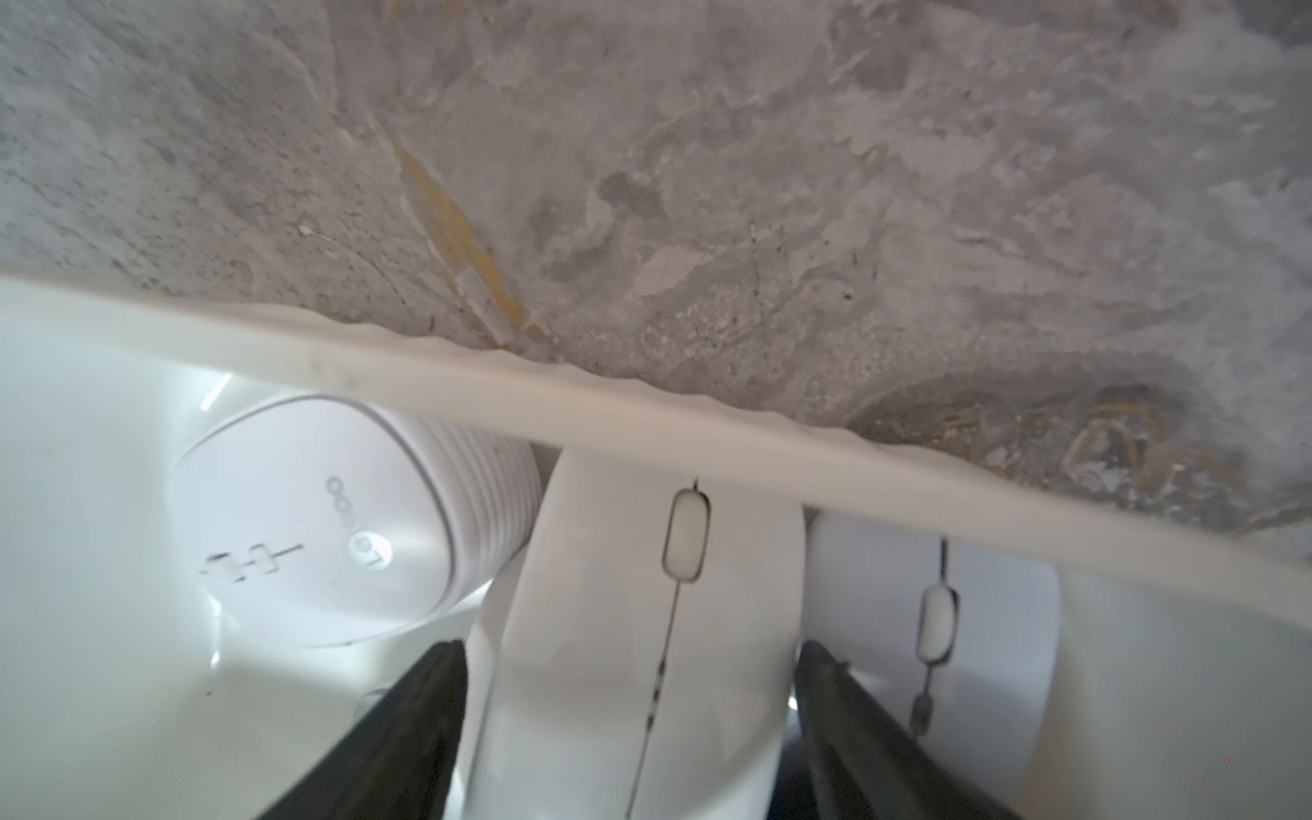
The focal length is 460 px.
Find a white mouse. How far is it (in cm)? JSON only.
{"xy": [631, 721], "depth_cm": 7.7}
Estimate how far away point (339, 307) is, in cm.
11.9
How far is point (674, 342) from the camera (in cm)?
11.2
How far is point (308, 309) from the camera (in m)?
0.120
